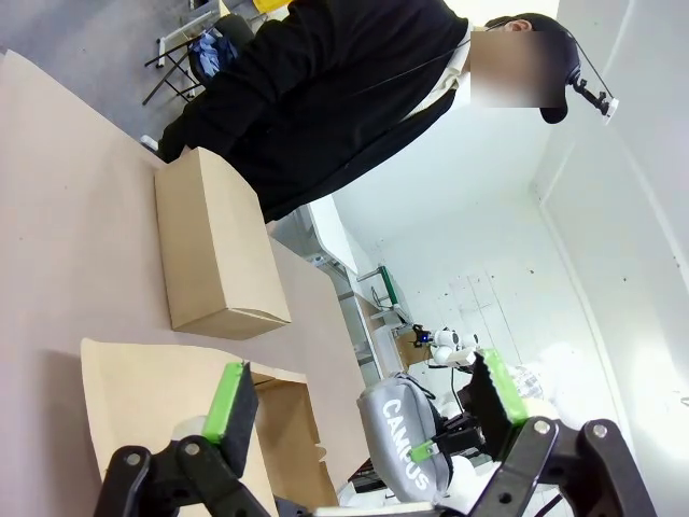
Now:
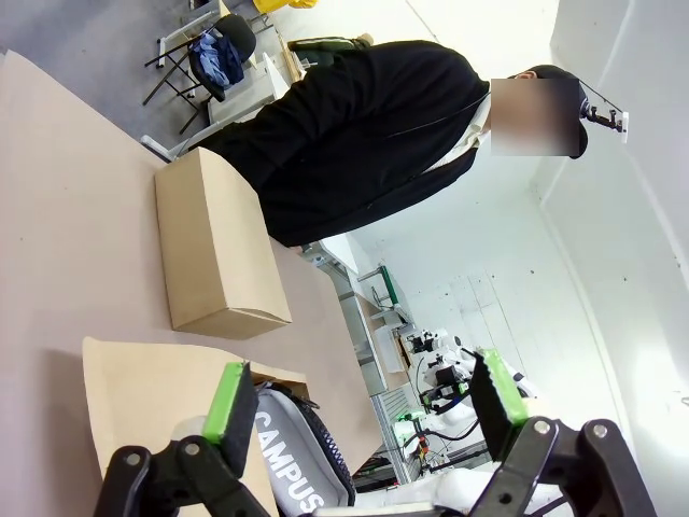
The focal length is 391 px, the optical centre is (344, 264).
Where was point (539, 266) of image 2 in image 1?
[539, 266]
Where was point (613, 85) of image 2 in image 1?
[612, 86]
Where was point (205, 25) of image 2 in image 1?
[204, 25]
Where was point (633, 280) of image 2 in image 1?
[633, 281]
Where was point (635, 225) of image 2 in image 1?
[635, 226]
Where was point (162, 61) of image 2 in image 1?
[161, 61]
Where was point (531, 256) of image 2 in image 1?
[530, 257]
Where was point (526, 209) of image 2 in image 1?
[526, 209]
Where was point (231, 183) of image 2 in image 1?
[231, 183]
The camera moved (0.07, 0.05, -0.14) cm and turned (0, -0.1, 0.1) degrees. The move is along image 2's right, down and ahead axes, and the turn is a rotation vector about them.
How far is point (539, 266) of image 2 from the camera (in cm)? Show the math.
Same point in image 1: (539, 266)
Lens distortion: too large to triangulate
Estimated depth ≈ 346.9 cm
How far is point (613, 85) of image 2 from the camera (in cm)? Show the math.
Same point in image 1: (612, 86)
Lens distortion: too large to triangulate
Estimated depth ≈ 200.3 cm
